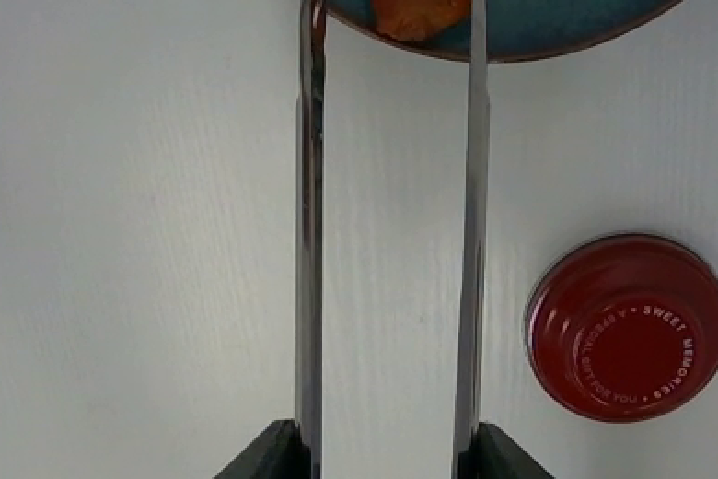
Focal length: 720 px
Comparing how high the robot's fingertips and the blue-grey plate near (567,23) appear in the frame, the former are lower.
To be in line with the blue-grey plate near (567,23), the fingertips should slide 0.063 m right.
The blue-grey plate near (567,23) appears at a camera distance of 0.246 m.
